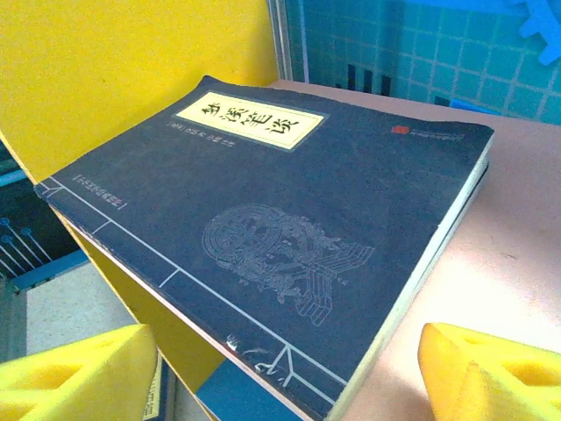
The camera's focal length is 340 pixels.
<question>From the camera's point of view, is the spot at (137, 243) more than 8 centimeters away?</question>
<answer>Yes.</answer>
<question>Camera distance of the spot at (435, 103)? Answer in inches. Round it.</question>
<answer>Close to 20 inches.</answer>
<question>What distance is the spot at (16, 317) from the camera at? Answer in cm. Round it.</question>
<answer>It's 65 centimeters away.</answer>
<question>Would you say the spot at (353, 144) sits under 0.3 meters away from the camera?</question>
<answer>Yes.</answer>
